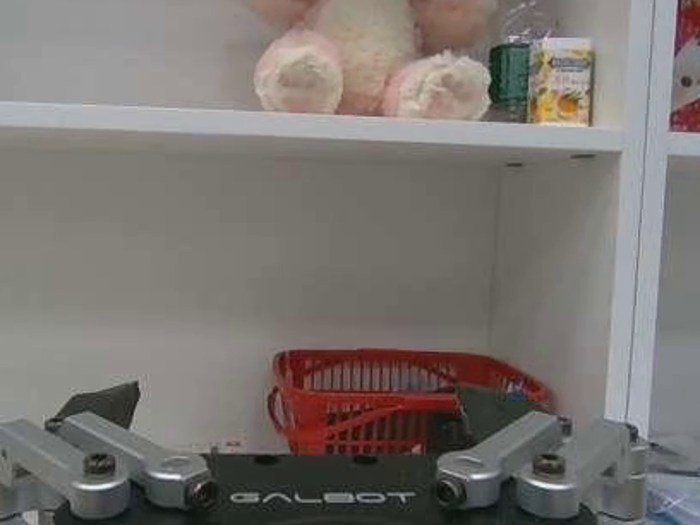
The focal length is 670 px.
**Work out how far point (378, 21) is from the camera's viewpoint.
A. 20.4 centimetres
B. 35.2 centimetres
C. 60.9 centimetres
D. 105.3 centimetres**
C

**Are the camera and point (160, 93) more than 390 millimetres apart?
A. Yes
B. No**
A

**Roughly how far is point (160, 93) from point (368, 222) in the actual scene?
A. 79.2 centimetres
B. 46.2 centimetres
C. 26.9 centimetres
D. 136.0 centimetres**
C

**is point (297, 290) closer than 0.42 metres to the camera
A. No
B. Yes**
A

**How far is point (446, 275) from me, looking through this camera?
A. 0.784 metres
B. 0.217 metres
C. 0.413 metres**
A

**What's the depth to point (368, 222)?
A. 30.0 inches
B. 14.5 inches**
A

